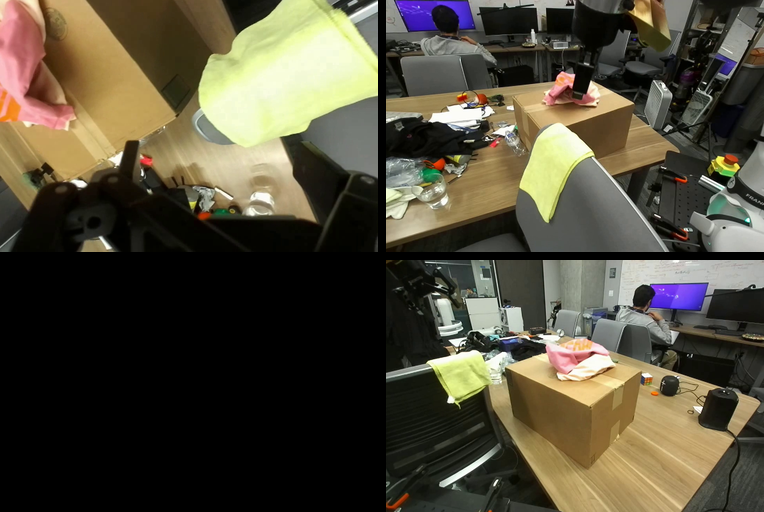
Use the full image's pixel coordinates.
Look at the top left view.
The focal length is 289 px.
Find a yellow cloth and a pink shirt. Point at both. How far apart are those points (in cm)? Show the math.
Yellow cloth: at (289, 78), depth ≈ 26.4 cm
Pink shirt: at (9, 47), depth ≈ 39.7 cm
Difference across the image ≈ 33.2 cm
Depth difference = 39.7 - 26.4 = 13.3 cm
Straight-line distance = √(difference across the image² + depth difference²) = √(33.2² + 13.3²) = 35.8 cm
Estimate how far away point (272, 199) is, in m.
0.77
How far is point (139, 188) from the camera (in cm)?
11.0
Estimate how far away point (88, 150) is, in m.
0.57
